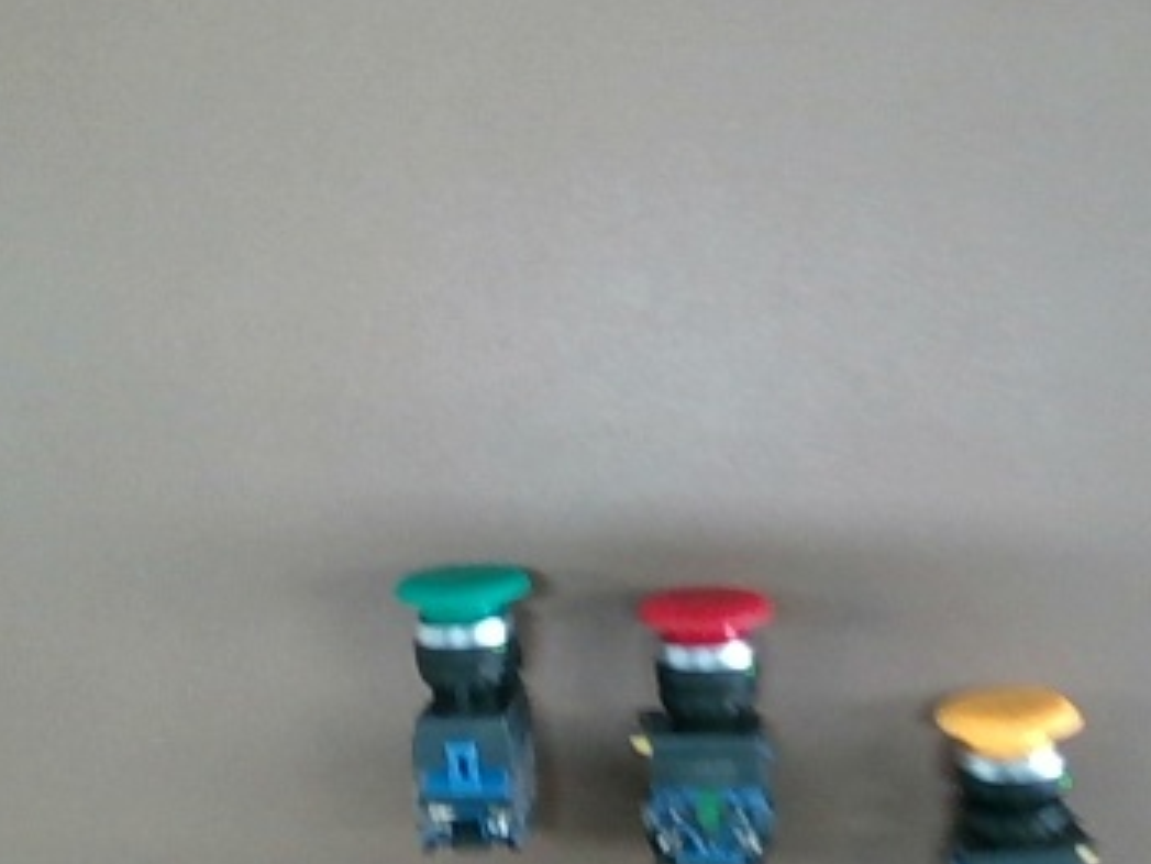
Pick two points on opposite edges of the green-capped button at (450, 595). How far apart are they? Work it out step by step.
Actual size ≈ 3.6 cm
Opposite edges: (397, 595), (526, 595)
Apparent size = 526 - 397 = 129 px
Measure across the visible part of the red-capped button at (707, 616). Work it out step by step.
Actual size ≈ 3.7 cm
Opposite edges: (641, 616), (773, 616)
Apparent size = 773 - 641 = 132 px
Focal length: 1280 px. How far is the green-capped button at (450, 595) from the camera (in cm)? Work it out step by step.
Distance = focal length * actual size / apparent size = 1280 * 3.6 / 129 = 35.7 cm
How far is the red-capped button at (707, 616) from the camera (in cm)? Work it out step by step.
Distance = focal length * actual size / apparent size = 1280 * 3.7 / 132 = 35.9 cm
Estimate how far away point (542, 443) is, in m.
0.390
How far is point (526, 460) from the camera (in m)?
0.390
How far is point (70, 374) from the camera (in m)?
0.399
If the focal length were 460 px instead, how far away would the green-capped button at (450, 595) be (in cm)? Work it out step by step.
Distance = focal length * actual size / apparent size = 460 * 3.6 / 129 = 12.8 cm
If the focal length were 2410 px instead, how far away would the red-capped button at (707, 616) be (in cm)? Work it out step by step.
Distance = focal length * actual size / apparent size = 2410 * 3.7 / 132 = 67.6 cm
